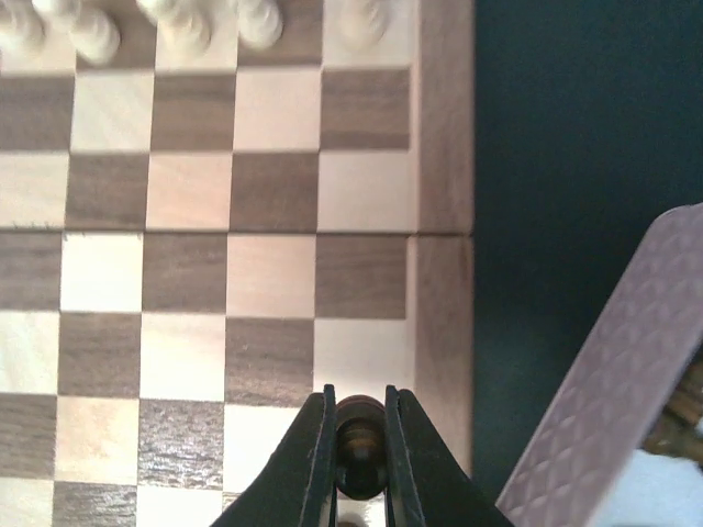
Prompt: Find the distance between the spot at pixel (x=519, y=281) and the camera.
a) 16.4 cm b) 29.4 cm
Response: a

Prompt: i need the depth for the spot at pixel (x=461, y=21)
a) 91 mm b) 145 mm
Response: b

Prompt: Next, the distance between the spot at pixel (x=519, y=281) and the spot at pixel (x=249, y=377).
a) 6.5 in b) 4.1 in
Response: b

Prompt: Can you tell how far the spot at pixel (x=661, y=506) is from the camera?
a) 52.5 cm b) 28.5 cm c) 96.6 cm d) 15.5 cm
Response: d

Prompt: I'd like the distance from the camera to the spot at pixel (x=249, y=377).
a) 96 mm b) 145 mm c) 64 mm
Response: b

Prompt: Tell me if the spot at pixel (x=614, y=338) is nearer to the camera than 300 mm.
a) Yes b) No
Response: a

